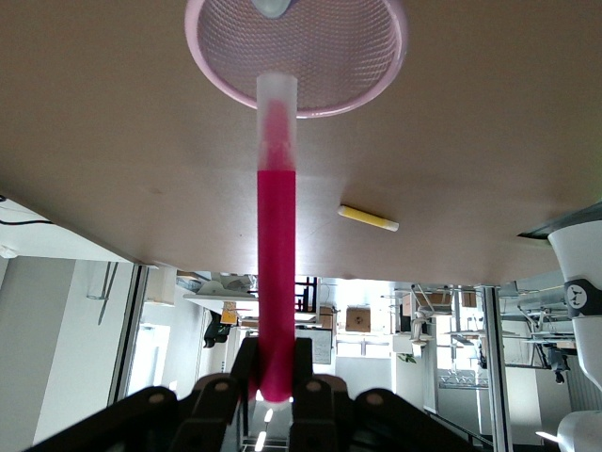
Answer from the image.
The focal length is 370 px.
Q1. how far is the spot at [351, 250] from the spot at [80, 92] in real life
A1. roughly 65.1 centimetres

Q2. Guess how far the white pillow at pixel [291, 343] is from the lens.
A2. not found

Q3. Do you have the magenta pink pen in sight? True or false?
A3. true

